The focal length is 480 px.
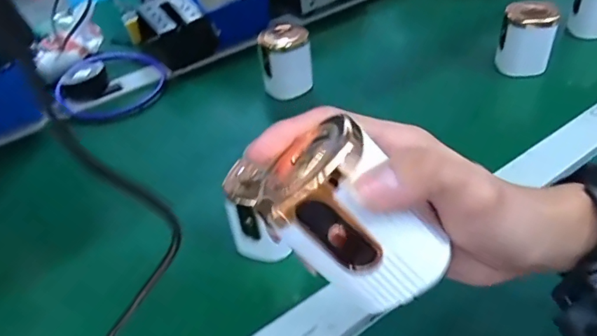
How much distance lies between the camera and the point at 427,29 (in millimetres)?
825

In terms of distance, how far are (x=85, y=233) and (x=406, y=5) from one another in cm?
62.5

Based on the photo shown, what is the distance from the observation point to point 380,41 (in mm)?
804

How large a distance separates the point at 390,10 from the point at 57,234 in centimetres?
62.0

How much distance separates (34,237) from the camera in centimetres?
66.8

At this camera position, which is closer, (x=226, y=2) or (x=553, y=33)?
(x=553, y=33)

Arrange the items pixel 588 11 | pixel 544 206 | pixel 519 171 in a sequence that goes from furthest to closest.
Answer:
pixel 588 11
pixel 519 171
pixel 544 206

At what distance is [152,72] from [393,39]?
398 millimetres

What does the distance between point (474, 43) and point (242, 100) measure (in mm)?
433

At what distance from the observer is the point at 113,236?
27.58 inches

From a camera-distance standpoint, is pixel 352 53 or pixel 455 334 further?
pixel 352 53

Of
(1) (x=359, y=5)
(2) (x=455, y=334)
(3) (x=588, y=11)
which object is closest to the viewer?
(2) (x=455, y=334)

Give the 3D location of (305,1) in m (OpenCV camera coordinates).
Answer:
(0.011, -0.250, 0.723)

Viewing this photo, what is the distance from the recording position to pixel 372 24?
79.7 centimetres

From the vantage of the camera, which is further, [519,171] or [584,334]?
[519,171]

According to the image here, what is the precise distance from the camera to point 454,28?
839 mm

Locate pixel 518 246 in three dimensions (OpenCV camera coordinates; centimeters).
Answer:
(9.8, 3.5, 21.6)

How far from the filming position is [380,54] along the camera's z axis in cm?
80.3

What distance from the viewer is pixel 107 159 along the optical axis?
0.668 metres

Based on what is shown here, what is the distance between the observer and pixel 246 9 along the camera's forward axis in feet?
2.243

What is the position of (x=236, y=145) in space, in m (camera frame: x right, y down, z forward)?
(-0.090, -0.032, 0.700)

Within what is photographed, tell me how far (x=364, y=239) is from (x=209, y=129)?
52.7 centimetres

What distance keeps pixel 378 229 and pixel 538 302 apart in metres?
0.192
